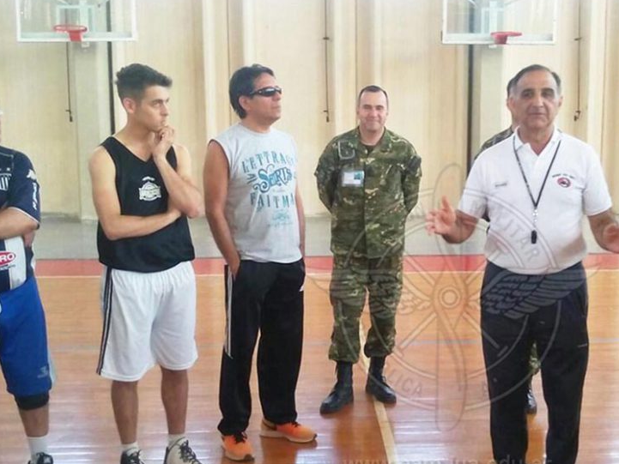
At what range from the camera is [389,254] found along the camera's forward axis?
12.3 feet

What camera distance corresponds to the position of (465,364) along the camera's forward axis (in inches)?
179

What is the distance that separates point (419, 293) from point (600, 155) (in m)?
5.86

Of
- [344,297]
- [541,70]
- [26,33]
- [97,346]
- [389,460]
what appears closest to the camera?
[541,70]

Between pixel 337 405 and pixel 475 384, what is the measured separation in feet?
3.15

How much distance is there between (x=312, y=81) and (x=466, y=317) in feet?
18.2

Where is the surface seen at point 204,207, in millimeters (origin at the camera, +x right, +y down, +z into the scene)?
(-465, -111, 3156)

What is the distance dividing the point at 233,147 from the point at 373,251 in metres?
1.04

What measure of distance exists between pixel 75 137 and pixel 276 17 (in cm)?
333

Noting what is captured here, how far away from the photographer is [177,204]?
2796mm

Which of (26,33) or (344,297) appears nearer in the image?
(344,297)

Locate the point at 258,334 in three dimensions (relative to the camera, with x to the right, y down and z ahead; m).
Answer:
(-0.25, 0.50, 3.48)

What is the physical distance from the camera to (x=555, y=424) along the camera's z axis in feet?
8.94

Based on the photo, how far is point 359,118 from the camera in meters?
3.74

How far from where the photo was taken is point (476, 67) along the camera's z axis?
32.4 ft

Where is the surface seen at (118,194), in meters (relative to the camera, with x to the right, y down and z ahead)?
(-0.74, -0.15, 2.74)

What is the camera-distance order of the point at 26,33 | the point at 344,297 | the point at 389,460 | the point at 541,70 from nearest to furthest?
the point at 541,70, the point at 389,460, the point at 344,297, the point at 26,33

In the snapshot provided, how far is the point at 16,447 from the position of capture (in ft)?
11.0

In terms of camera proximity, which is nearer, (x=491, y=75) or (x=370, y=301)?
(x=370, y=301)

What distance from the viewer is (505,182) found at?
2.65 meters

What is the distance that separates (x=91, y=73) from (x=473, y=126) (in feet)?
17.4

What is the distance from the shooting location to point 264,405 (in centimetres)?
343

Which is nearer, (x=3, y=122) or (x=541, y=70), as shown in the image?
(x=541, y=70)
